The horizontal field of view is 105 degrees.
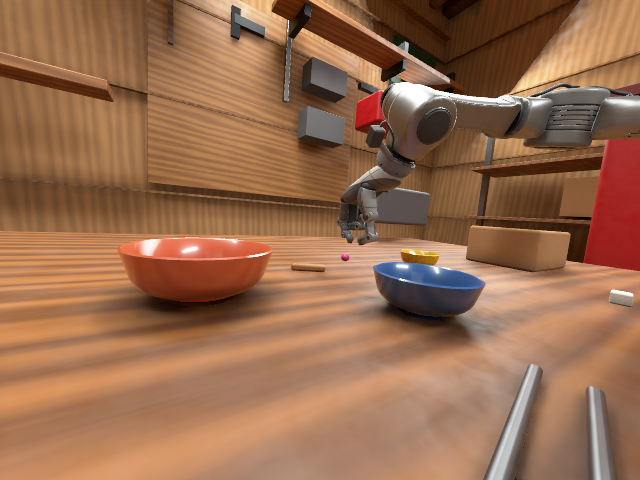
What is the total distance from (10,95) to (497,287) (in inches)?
74.27

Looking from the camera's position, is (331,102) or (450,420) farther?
(331,102)

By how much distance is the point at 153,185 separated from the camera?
4.478 ft

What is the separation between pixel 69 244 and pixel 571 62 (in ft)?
9.20

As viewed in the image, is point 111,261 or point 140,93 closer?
point 111,261

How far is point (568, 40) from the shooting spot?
1.70 metres

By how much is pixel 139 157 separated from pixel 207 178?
0.34 metres

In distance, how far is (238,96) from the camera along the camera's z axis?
1.50 m

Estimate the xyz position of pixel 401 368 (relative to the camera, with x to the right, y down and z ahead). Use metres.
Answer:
(0.056, 0.088, 0.169)

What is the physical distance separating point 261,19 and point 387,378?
79.23 inches

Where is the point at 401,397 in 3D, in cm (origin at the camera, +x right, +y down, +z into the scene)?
(4.7, 9.0, 14.1)

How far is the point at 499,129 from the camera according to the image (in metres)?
0.47

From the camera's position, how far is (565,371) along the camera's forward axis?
0.18 meters

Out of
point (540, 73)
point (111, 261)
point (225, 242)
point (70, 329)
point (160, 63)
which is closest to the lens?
point (70, 329)

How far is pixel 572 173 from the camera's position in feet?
5.51

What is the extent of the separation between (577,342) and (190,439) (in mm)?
318

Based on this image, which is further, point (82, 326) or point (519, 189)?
point (519, 189)

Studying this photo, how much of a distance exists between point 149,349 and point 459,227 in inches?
102.12

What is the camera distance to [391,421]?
12.4cm

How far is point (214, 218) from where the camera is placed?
1548mm

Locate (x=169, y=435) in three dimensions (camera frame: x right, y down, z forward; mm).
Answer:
(-66, 85, 108)

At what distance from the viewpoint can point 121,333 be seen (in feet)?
0.61

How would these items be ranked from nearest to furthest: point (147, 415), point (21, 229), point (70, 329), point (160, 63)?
point (147, 415) < point (70, 329) < point (21, 229) < point (160, 63)
